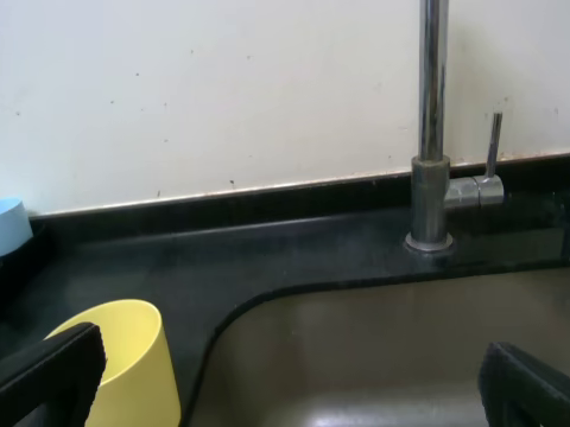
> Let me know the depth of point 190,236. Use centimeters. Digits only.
51.2
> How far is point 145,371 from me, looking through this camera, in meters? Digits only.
0.218
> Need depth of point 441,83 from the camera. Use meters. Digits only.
0.353
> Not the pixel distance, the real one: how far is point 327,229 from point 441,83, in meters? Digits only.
0.206
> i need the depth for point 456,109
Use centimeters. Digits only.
46.3
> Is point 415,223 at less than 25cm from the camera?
No
